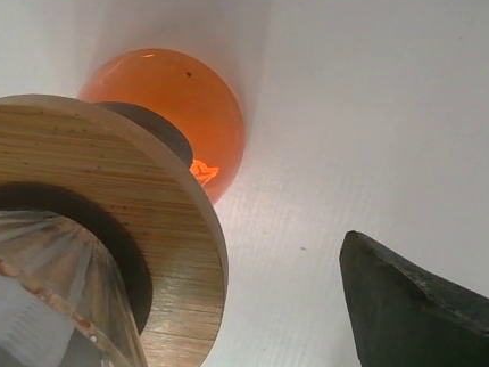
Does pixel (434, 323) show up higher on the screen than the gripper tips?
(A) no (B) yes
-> A
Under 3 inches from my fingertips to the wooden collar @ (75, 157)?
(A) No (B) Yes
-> B
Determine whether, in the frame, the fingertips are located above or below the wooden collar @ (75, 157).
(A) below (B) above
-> A
